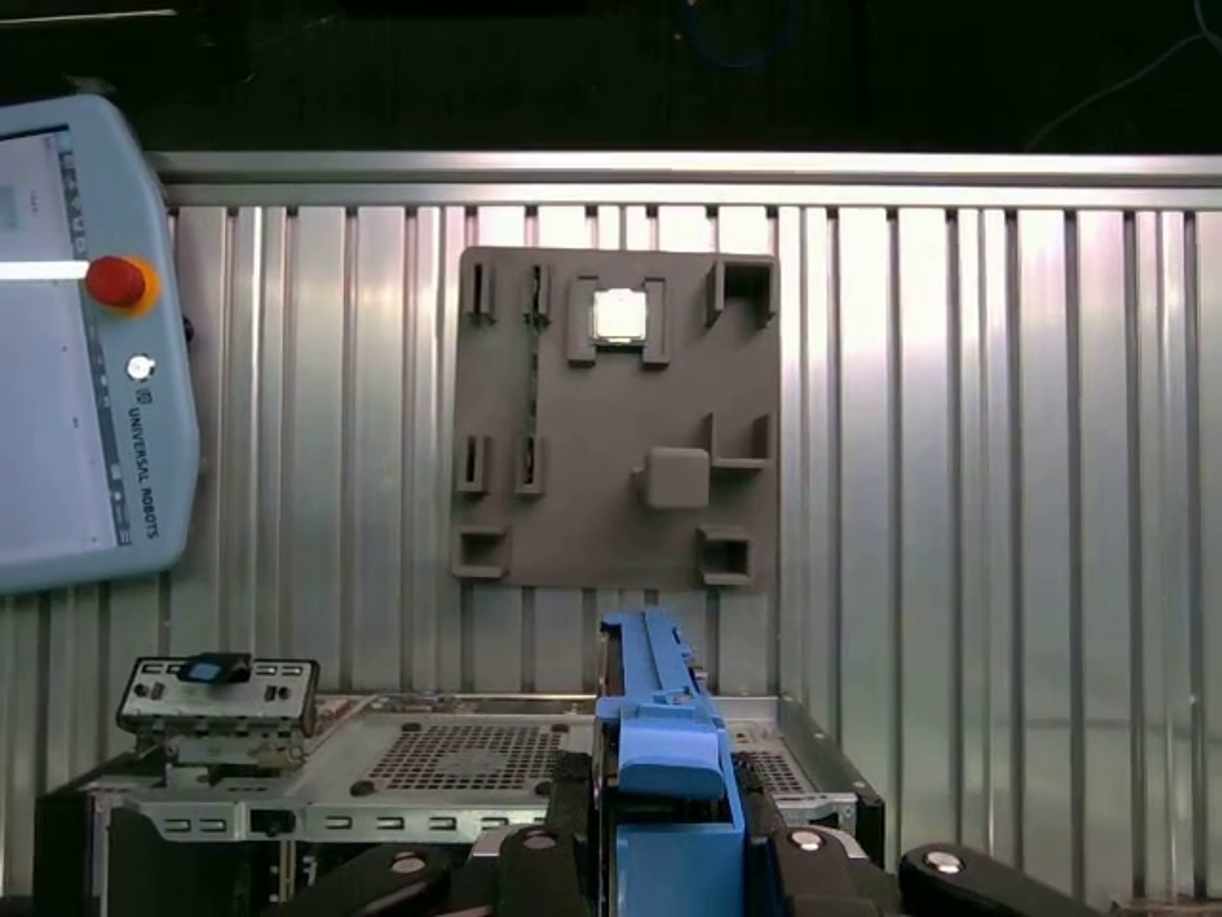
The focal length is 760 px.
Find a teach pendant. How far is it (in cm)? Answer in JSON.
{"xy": [77, 384], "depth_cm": 45.5}
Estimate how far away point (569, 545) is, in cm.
48.2
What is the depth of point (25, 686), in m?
0.487
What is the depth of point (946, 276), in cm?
49.6
